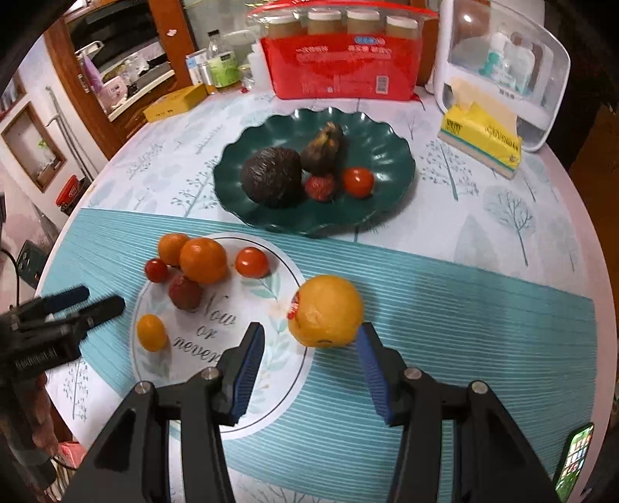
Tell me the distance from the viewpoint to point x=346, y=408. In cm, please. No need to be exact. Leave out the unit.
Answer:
16
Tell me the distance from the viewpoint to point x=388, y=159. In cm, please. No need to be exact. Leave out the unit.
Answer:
26
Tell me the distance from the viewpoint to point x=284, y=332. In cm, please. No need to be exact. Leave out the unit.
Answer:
19
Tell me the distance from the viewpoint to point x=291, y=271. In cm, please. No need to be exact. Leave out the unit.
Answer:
22
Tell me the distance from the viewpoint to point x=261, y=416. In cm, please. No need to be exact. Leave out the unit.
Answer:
16
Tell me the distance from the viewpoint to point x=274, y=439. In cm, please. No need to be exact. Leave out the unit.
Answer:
15
